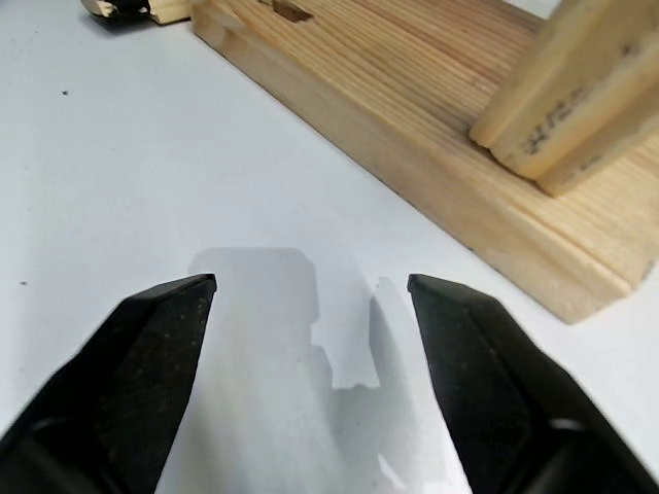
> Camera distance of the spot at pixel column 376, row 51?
That's 7 inches.
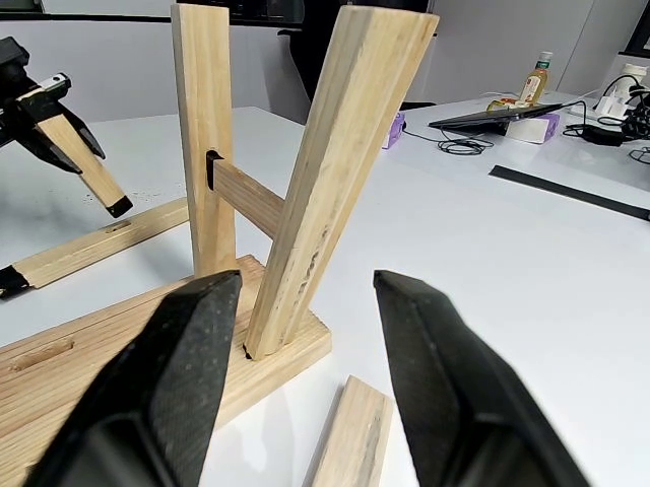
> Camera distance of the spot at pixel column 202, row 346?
That's 3 inches.
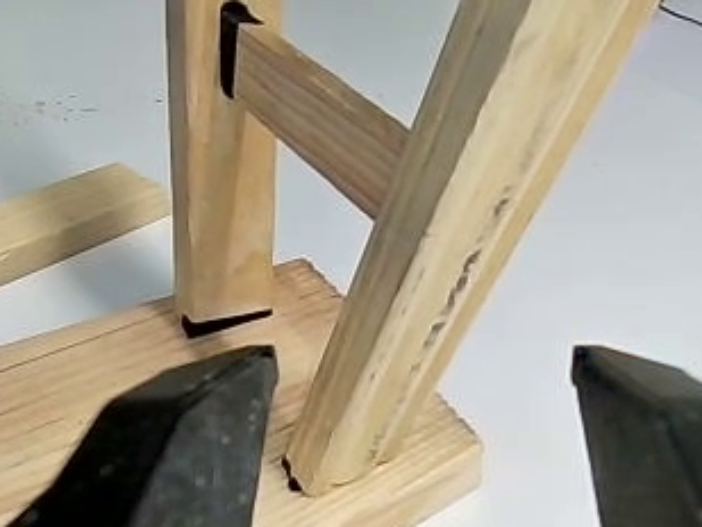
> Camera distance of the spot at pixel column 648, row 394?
That's 3 inches.
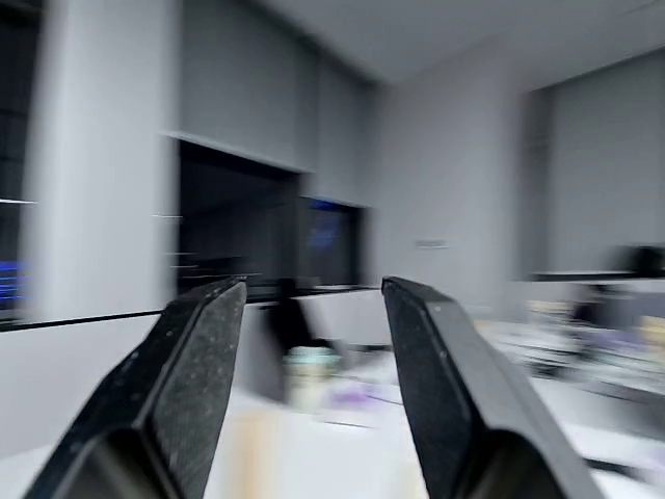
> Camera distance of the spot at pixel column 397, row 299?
That's 3 inches.
